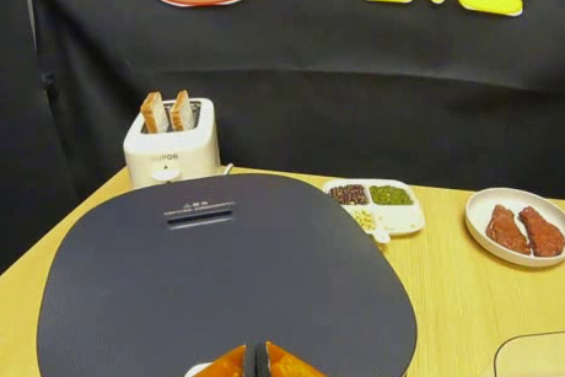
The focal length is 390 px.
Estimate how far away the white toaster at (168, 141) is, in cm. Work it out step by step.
Physical span ≈ 13.9 cm
Edges: (123, 149), (216, 134)
Span in the image = √((216 - 123)² + (149 - 134)²) = 94 px
Depth = focal length × physical span / span in the image = 390 × 13.9 / 94 = 57.7 cm
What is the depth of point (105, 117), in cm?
89.6
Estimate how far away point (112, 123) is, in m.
0.902
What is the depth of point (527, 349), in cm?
27.2
